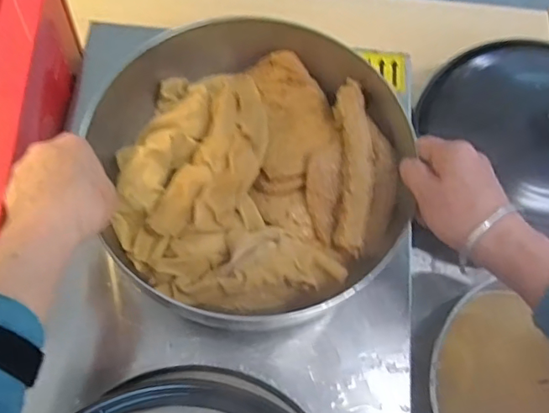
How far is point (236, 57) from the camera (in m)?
0.465
